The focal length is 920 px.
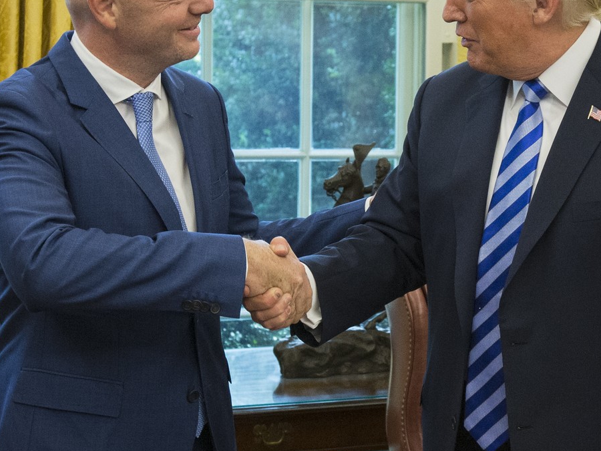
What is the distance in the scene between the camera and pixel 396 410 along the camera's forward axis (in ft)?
8.05

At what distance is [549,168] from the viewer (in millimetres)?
1518

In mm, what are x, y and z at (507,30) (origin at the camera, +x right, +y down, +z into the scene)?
(364, -343, 1616)

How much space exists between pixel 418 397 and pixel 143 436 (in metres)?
0.99

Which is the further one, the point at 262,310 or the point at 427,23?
the point at 427,23

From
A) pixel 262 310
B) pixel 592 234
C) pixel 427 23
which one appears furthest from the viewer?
pixel 427 23

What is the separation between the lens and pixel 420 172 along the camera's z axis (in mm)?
1767

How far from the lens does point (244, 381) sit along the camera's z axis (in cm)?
296

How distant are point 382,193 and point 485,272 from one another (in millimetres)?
419

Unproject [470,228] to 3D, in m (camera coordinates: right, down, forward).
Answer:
(0.29, 0.00, 1.60)

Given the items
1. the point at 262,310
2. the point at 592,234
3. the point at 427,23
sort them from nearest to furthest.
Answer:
the point at 592,234 < the point at 262,310 < the point at 427,23

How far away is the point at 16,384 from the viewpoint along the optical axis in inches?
63.7

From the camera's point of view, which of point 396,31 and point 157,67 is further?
point 396,31

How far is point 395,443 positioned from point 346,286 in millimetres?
756

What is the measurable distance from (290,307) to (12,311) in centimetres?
52

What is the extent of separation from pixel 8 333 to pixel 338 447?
1.45m

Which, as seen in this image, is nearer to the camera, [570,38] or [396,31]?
[570,38]

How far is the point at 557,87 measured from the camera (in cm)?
161

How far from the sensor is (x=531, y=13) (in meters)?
1.61

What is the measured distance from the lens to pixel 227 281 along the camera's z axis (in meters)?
1.55

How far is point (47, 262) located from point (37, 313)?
0.69 feet

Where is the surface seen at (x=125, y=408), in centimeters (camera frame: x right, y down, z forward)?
(-31, 32, 163)

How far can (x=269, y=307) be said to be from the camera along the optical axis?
5.72 ft
